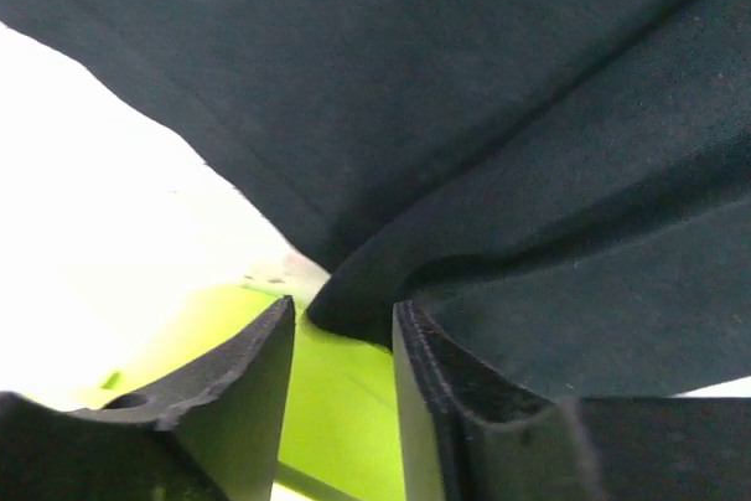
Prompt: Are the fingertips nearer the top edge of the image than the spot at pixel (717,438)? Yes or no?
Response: Yes.

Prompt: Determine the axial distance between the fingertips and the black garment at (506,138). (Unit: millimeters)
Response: About 30 mm, forward only.

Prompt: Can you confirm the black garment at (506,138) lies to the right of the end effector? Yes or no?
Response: Yes.

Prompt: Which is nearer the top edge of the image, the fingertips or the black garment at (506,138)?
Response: The black garment at (506,138) is nearer the top of the image than the fingertips.

